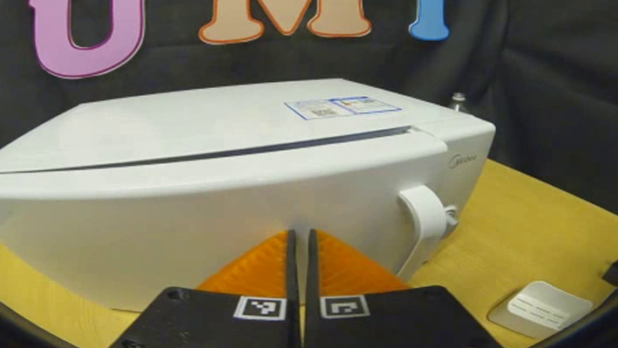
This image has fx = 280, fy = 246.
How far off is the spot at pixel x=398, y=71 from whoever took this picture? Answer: 61.0 cm
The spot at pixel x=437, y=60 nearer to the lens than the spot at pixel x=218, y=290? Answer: No
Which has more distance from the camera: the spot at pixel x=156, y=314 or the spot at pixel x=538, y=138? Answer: The spot at pixel x=538, y=138
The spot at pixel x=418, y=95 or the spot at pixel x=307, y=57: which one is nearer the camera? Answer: The spot at pixel x=307, y=57
